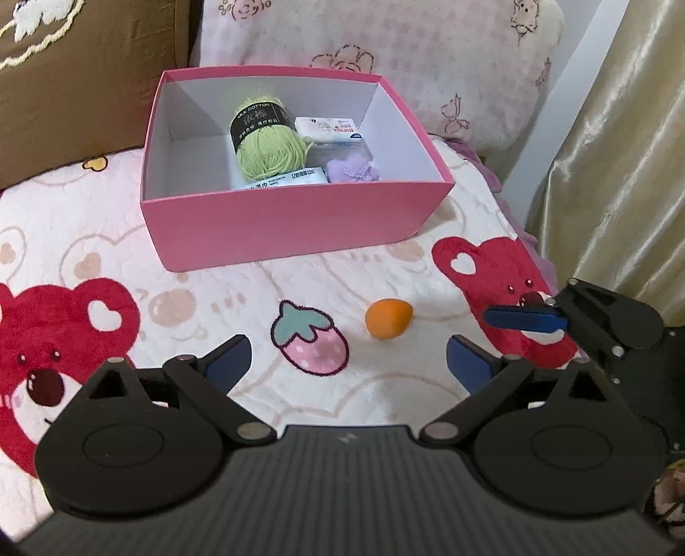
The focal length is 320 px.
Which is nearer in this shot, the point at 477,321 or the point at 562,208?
the point at 477,321

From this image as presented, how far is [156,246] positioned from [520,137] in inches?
40.25

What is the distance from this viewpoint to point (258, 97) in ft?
1.171

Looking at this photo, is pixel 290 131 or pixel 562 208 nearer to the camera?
pixel 290 131

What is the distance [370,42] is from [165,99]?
27.8 cm

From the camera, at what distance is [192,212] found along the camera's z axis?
222 millimetres

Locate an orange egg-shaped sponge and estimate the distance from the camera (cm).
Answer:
(388, 319), 29.8 cm

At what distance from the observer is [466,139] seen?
53.1 centimetres

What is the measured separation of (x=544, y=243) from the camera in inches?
25.28

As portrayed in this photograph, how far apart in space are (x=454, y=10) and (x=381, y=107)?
201 mm

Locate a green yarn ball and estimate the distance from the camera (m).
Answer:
(268, 146), 0.317 m

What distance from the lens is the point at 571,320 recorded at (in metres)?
0.160

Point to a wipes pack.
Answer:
(285, 178)

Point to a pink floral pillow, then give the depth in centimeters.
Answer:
[385, 56], 38.5 centimeters

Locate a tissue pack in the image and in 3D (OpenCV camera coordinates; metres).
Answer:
(330,131), at (-0.019, -0.164, 0.371)

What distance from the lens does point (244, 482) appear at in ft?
0.141

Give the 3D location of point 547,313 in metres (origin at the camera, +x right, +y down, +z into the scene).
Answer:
(0.130, 0.032, 0.174)

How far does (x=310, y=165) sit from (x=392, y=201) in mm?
143

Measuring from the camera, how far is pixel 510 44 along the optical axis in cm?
39.0

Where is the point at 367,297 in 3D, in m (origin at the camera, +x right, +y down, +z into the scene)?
(0.023, 0.035, 0.336)

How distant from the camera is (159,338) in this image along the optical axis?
25.3cm

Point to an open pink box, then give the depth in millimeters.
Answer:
[296,231], 294 millimeters

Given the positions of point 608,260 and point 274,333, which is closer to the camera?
point 274,333
